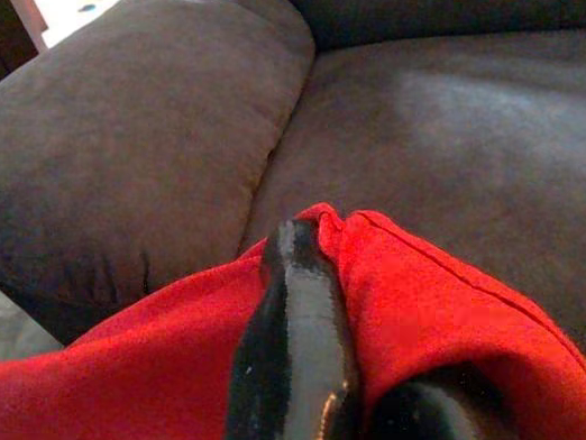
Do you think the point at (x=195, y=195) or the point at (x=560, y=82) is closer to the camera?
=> the point at (x=195, y=195)
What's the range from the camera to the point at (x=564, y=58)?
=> 54.3 centimetres
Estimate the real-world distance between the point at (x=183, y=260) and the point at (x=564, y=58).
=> 49.9 centimetres
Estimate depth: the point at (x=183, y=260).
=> 34.6 centimetres
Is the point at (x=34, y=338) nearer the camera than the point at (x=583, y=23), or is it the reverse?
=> the point at (x=583, y=23)
